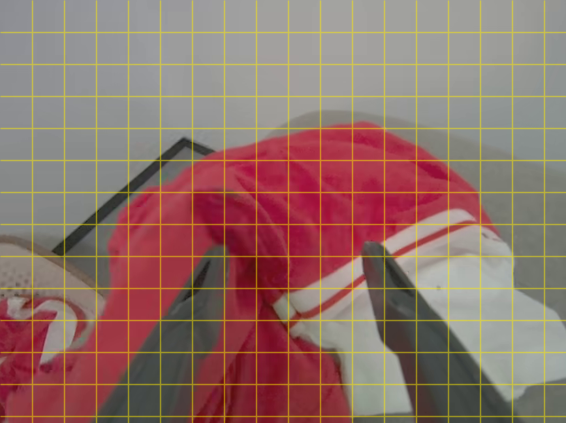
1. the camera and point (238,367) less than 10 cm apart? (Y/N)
N
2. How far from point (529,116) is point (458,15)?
Approx. 12.8 cm
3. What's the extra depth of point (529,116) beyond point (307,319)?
Approx. 16.8 cm
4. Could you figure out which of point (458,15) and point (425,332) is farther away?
Point (458,15)
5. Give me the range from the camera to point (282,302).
Approx. 16.6 cm
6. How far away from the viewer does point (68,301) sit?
Approx. 53.6 cm
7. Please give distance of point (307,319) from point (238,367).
Approx. 3.8 cm
